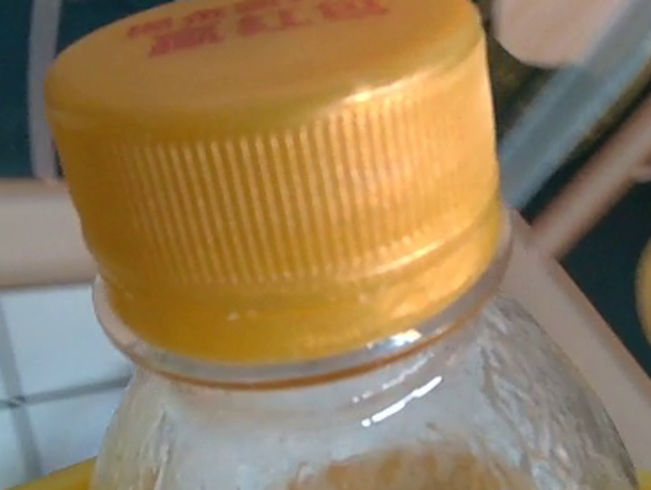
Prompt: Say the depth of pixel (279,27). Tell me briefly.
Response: Estimated at 7.3 centimetres.

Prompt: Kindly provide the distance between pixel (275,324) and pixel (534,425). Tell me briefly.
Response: Roughly 2.8 centimetres.

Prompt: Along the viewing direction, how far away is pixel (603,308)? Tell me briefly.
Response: Close to 74.3 centimetres.

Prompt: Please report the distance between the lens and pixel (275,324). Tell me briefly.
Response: The depth is 6.4 centimetres.

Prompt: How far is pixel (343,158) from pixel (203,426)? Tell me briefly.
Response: The distance is about 3.0 centimetres.

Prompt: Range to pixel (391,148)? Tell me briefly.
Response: It's roughly 6.1 centimetres from the lens.

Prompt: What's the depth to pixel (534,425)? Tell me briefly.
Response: 7.0 centimetres, roughly.

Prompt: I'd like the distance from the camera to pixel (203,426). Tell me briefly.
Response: Close to 6.9 centimetres.

